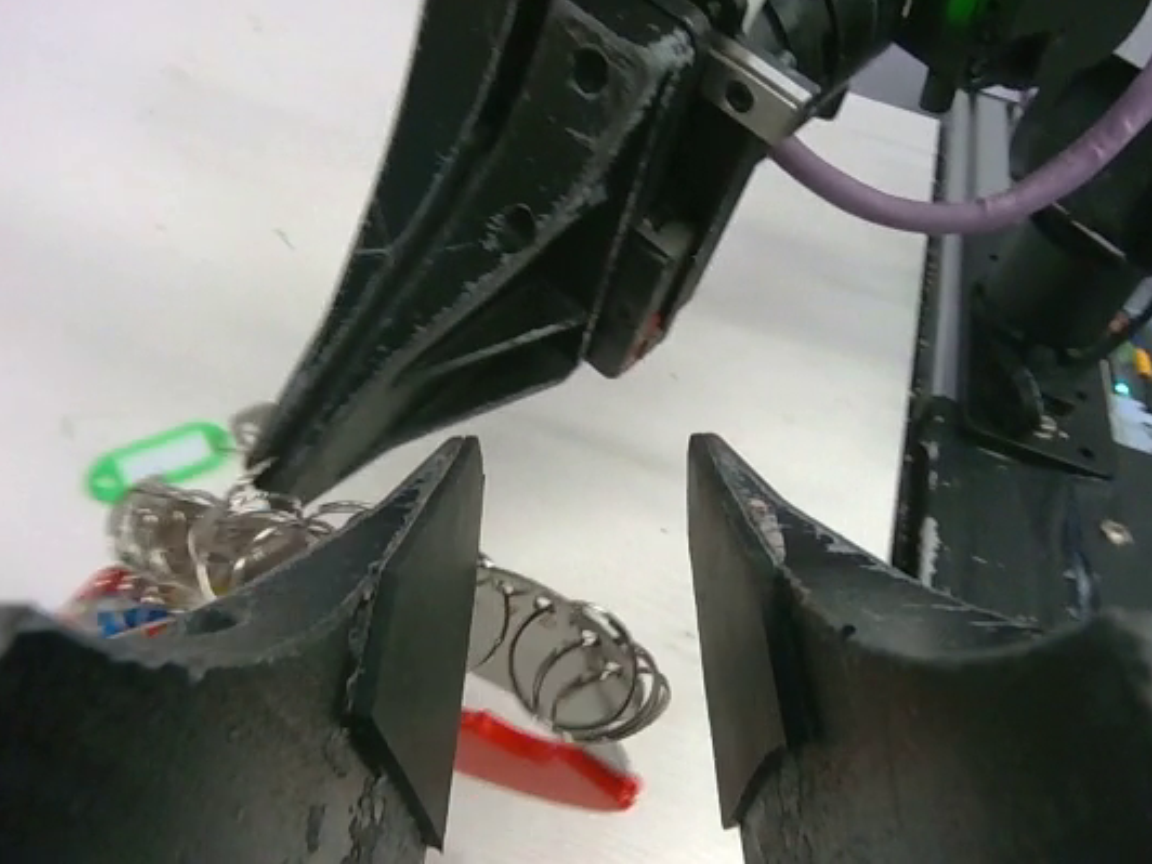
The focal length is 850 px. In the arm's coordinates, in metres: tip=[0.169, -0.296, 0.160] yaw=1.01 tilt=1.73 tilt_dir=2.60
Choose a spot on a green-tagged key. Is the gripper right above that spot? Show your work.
Green-tagged key: at (180, 453)
Spot straight below the gripper: (527, 786)
Offset right in the picture ~ -0.134 m
Offset up in the picture ~ 0.110 m
Picture right, in the arm's axes = (cos(yaw), sin(yaw)) = (cos(1.01), sin(1.01)) = (0.532, 0.847)
Picture up, in the arm's axes = (-sin(yaw), cos(yaw)) = (-0.847, 0.532)
Move = offset right * picture right + offset up * picture up = -0.134 * (0.532, 0.847) + 0.110 * (-0.847, 0.532) = (-0.164, -0.055) m
New position = tip + move = (0.169, -0.296) + (-0.164, -0.055) = (0.005, -0.351) m
Distance to move = sqrt((-0.164)**2 + (-0.055)**2) = 0.173 m
Lined up (within 0.02 m)? 0.173 >= 0.02, so no
